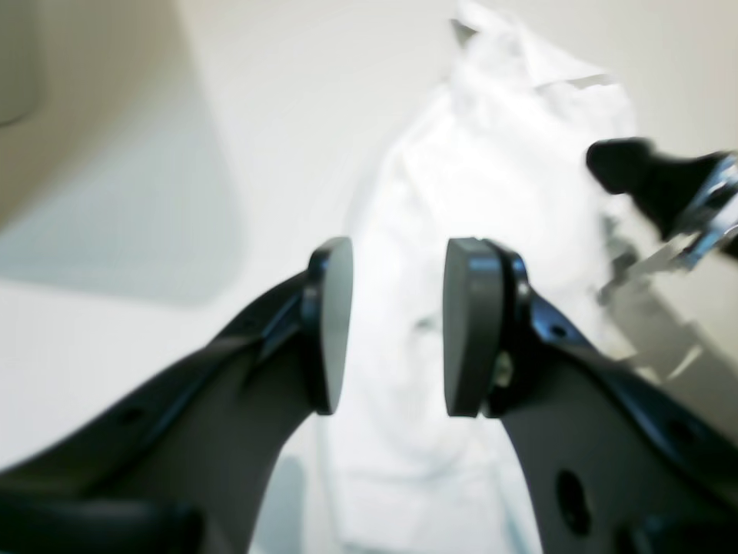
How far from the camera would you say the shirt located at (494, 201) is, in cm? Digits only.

35.9

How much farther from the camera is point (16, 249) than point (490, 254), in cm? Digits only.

22.5

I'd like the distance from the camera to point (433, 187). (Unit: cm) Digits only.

35.9

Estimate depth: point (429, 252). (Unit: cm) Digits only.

33.4

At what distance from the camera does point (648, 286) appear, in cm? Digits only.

33.9

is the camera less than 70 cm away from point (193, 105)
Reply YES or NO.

YES

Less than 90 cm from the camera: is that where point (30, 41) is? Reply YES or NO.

YES

